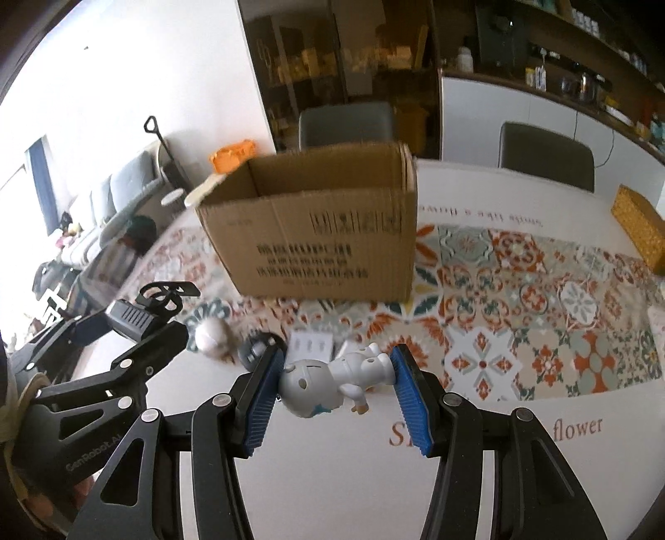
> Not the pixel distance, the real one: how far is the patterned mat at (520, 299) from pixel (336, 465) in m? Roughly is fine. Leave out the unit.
0.30
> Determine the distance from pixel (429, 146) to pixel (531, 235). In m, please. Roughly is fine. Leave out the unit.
0.95
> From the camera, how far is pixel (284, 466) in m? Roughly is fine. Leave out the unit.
0.20
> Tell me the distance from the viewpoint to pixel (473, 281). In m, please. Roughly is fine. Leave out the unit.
0.31
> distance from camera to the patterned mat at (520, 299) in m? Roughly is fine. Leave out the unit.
0.28
